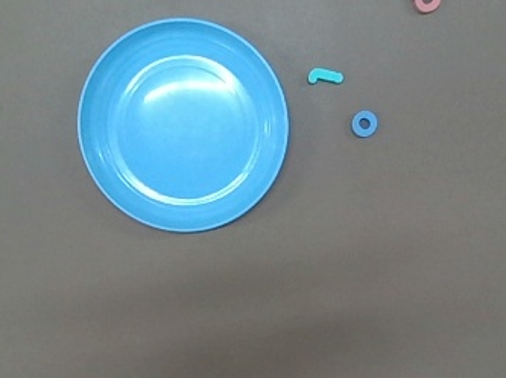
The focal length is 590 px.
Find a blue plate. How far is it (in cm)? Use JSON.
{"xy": [181, 108], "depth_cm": 56.7}
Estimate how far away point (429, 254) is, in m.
0.606
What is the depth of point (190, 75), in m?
0.561
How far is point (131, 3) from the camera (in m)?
0.552
